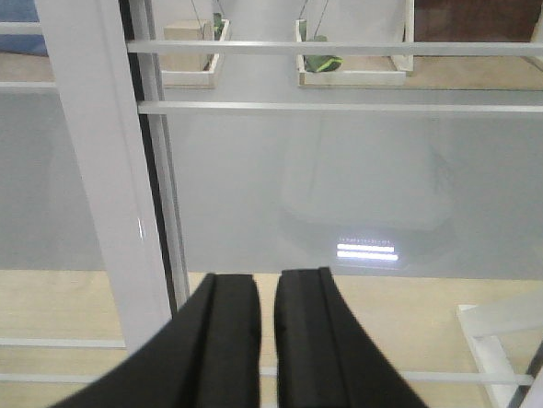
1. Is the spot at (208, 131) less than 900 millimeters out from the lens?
Yes.
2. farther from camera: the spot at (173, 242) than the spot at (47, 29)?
Yes.
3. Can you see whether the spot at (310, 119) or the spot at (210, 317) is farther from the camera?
The spot at (310, 119) is farther.
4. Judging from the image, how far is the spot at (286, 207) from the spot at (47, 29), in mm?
Close to 321 millimeters.
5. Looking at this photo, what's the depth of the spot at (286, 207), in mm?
Depth: 570 millimeters.
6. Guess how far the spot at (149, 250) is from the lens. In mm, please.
Roughly 579 millimeters from the viewpoint.
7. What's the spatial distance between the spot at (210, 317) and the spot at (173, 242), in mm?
It's about 520 millimeters.
